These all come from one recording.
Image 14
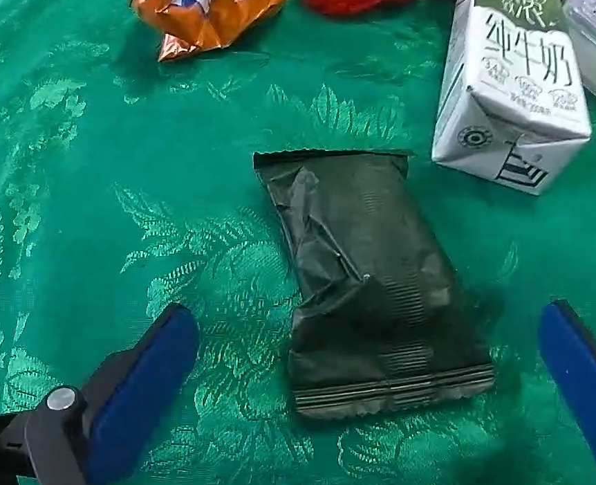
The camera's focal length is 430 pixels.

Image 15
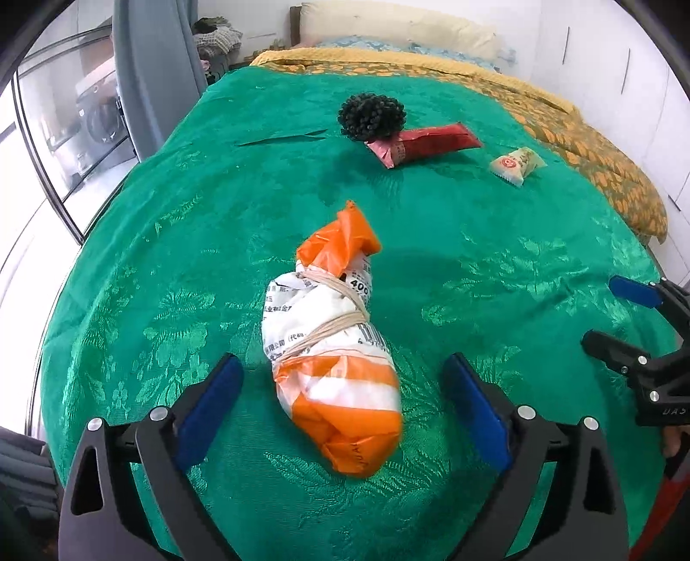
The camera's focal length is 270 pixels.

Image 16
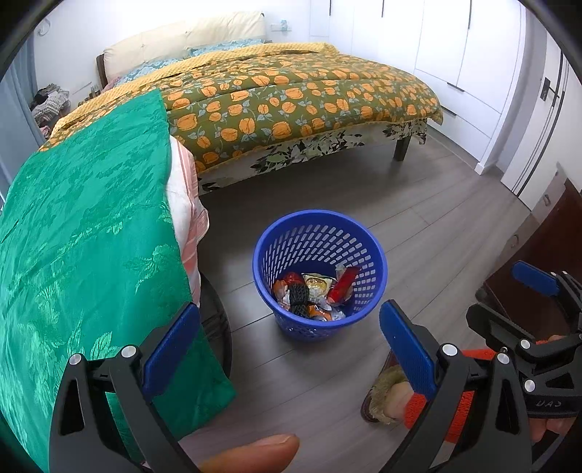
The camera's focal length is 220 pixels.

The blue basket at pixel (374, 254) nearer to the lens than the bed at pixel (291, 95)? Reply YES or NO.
YES
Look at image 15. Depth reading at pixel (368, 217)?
6.8 inches
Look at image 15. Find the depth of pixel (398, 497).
3.1 inches
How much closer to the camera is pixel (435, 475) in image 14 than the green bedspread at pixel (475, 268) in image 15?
1.8 inches
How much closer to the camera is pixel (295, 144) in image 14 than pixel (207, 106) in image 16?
11.7 inches
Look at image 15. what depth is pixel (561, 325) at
4.8 inches
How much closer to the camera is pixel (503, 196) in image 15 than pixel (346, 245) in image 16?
12.2 inches
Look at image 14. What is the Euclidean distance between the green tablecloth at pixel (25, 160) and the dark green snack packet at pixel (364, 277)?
5.7 inches
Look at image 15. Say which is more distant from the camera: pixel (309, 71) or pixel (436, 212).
pixel (309, 71)
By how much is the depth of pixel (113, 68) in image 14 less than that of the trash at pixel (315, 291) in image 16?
14.4 inches
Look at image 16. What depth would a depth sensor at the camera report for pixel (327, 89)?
21.5 inches
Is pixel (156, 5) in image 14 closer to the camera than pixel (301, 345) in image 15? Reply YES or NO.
NO
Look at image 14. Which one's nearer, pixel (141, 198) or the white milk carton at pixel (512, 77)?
the white milk carton at pixel (512, 77)
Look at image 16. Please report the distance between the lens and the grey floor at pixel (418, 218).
32.4 inches
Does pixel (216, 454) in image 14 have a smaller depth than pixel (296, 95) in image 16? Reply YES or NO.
YES
